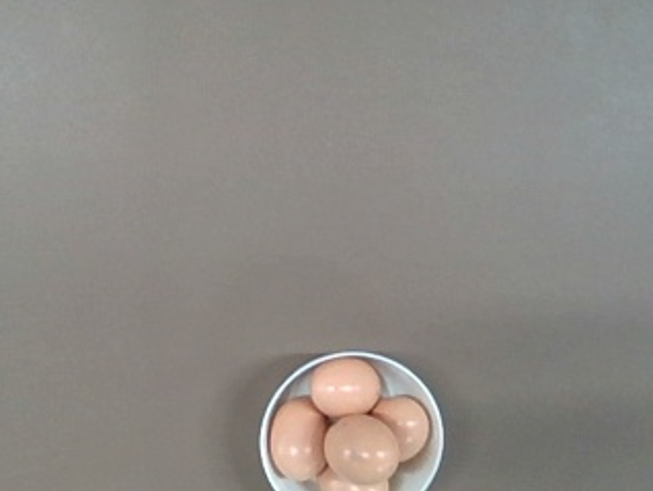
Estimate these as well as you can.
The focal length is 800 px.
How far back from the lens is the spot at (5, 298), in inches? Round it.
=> 20 in.
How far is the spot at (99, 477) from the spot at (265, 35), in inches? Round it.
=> 13 in.
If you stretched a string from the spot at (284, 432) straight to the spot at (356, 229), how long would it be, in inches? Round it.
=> 6 in.
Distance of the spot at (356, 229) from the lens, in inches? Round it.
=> 22 in.
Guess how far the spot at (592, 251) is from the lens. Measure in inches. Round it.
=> 22 in.
